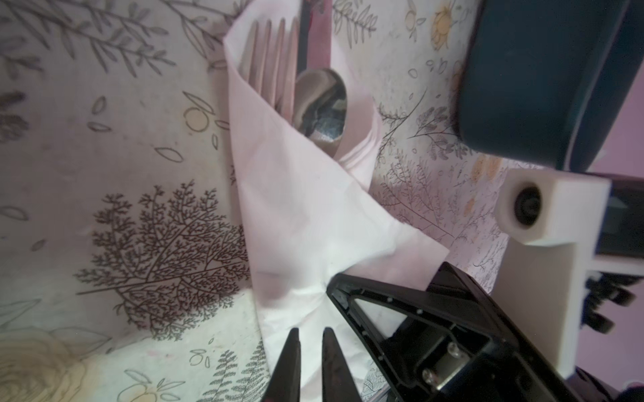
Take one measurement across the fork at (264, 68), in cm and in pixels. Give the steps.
Physical size ≈ 1.8 cm
Edges: (247, 67), (295, 71)
Size in pixels = √((295 − 247)² + (71 − 67)²) = 48 px
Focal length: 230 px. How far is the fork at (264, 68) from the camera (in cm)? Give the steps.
Distance = focal length × physical size / size in pixels = 230 × 1.8 / 48 = 8.6 cm
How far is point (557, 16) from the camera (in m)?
0.11
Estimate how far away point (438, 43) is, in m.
0.14
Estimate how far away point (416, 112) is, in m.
0.14
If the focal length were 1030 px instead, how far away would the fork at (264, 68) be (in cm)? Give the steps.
Distance = focal length × physical size / size in pixels = 1030 × 1.8 / 48 = 38.6 cm
